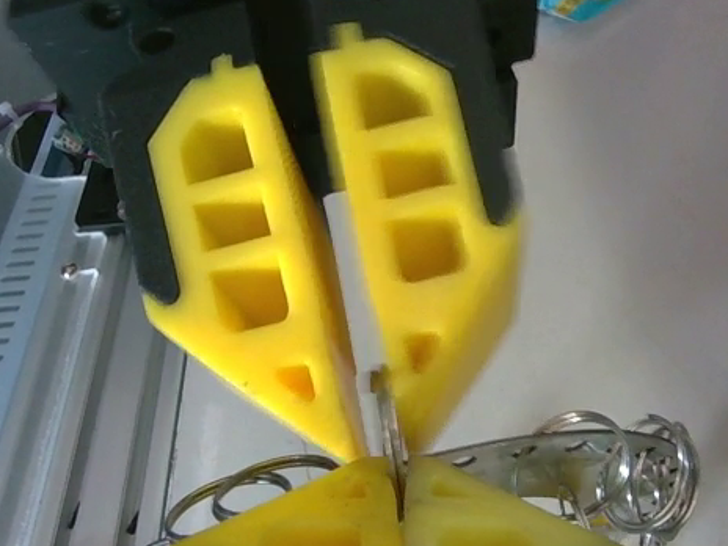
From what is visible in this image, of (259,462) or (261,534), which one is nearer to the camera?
(261,534)

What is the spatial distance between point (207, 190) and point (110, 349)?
285 millimetres

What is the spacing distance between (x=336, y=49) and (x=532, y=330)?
26.2cm

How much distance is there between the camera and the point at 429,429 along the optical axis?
0.090 metres

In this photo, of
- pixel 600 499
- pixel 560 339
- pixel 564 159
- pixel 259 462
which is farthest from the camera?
pixel 564 159

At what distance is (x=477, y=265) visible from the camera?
90mm

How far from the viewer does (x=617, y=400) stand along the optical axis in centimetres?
30.5

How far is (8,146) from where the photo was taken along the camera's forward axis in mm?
452

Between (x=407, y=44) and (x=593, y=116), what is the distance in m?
0.368

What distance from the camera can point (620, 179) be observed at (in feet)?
1.275

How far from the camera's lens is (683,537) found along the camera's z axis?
10.49 inches

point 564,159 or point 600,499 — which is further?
point 564,159

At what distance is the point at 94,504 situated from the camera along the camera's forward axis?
0.301 m

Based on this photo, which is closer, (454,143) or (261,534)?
(261,534)

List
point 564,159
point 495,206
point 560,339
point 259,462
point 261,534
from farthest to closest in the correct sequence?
1. point 564,159
2. point 560,339
3. point 259,462
4. point 495,206
5. point 261,534

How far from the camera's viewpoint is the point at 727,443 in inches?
11.36

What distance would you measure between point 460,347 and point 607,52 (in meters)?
0.450

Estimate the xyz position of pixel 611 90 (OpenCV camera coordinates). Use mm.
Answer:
(180, -133, 438)

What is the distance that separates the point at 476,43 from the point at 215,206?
48 millimetres

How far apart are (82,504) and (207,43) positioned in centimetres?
27.0

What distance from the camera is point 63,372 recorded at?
0.343 m

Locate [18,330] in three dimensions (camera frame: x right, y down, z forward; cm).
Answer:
(-19.8, 3.3, 36.1)

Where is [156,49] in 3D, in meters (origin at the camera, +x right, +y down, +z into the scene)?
(-0.038, -0.041, 0.113)
